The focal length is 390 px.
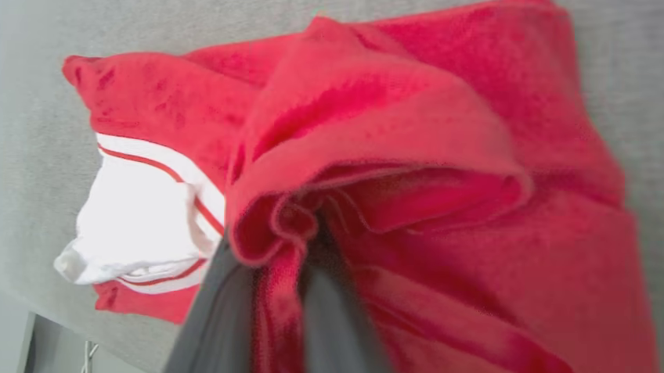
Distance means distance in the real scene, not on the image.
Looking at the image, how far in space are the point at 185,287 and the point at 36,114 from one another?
28.5 cm

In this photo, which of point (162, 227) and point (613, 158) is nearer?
point (613, 158)

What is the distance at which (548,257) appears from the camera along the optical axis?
122 millimetres

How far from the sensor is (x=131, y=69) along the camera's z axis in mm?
207

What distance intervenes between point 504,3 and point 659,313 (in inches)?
4.22

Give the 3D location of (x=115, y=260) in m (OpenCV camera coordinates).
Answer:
(-0.122, 0.042, 0.203)

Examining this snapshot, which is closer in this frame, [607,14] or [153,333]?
[607,14]

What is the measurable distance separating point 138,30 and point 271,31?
0.138 m

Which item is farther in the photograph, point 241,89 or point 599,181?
point 241,89

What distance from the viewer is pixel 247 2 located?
0.714 feet

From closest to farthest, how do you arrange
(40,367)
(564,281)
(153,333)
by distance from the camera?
(564,281)
(153,333)
(40,367)

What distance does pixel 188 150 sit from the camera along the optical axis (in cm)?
19.5

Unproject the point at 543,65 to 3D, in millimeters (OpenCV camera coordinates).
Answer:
(67, -39, 131)

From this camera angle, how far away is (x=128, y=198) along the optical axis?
8.31 inches

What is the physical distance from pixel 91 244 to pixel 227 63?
13.7 cm

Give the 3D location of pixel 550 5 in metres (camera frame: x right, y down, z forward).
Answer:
(0.075, -0.062, 0.139)

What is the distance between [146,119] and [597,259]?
0.690 feet

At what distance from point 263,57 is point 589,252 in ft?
0.502

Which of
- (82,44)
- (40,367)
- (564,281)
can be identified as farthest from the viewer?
(40,367)

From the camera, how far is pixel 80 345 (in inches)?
32.30

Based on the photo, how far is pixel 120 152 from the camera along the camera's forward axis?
0.220 m

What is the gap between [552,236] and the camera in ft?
0.409

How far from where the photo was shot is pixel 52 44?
35.4cm
